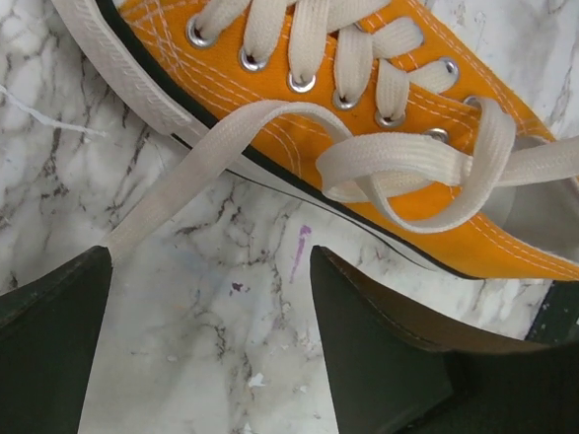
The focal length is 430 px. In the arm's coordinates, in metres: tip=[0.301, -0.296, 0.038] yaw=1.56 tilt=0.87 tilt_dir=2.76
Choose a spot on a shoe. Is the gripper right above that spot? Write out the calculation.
Shoe: at (285, 61)
Spot straight below the gripper: (188, 246)
Gap right in the image ≈ 0.015 m
Gap up in the image ≈ 0.062 m
Image right, in the arm's axes = (cos(yaw), sin(yaw)) = (cos(1.56), sin(1.56)) = (0.011, 1.000)
Image up, in the arm's axes = (-sin(yaw), cos(yaw)) = (-1.000, 0.011)
Move = gap right · image right + gap up · image up = 0.015 · (0.011, 1.000) + 0.062 · (-1.000, 0.011) = (-0.062, 0.016) m
New position = tip + move = (0.301, -0.296) + (-0.062, 0.016) = (0.239, -0.280) m
Length of the move = √((-0.062)² + 0.016²) = 0.064 m
Lined up (within 0.02 m)? 0.064 ≥ 0.02, so no
